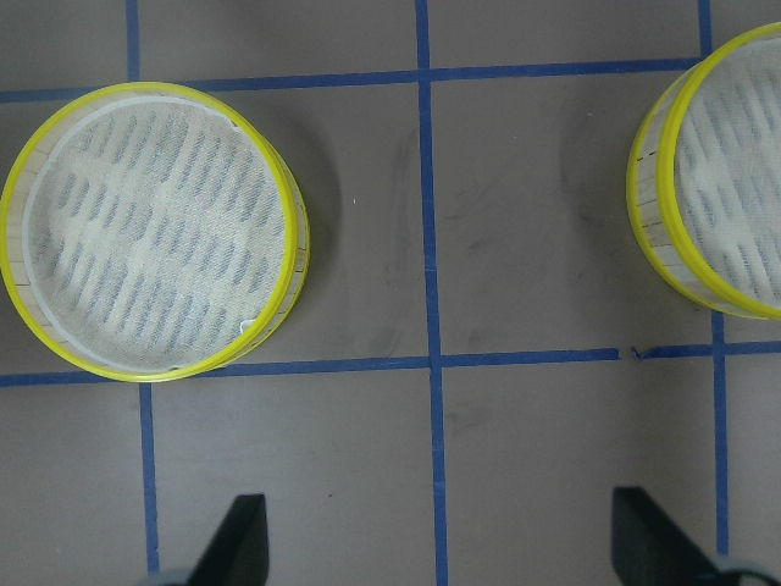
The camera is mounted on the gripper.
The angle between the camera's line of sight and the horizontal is 88°.
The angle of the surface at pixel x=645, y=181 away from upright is 1°.
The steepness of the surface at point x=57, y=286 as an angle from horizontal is 29°.
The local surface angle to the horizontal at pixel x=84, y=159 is 17°.
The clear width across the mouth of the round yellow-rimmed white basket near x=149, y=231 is 210 millimetres.
